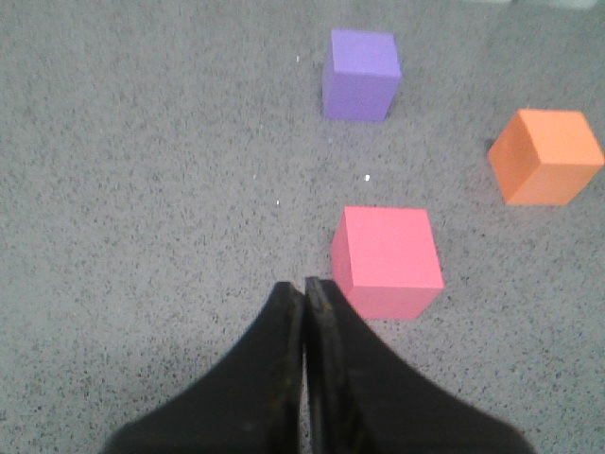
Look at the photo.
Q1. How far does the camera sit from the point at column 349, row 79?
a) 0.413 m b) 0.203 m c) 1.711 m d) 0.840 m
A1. a

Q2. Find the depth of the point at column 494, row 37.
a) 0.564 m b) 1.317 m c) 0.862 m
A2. a

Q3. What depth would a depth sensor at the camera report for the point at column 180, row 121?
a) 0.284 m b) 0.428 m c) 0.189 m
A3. b

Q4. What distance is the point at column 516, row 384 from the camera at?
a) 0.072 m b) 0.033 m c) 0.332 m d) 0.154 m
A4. c

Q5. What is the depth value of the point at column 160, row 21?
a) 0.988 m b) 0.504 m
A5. b

